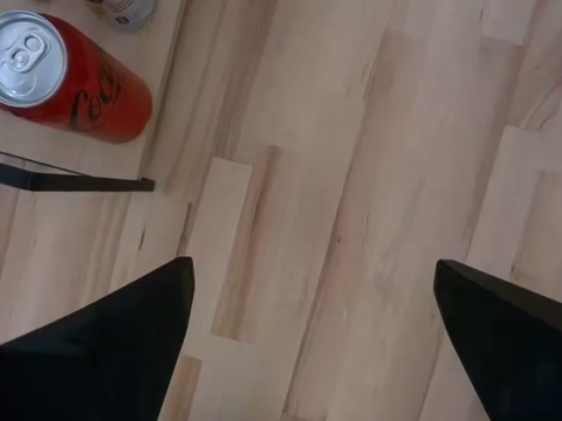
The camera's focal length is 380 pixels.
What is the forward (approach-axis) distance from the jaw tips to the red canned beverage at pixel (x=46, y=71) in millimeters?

Roughly 127 mm

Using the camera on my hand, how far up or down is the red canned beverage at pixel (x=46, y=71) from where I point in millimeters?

58 mm up

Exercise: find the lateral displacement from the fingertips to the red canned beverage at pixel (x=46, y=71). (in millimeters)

146 mm left

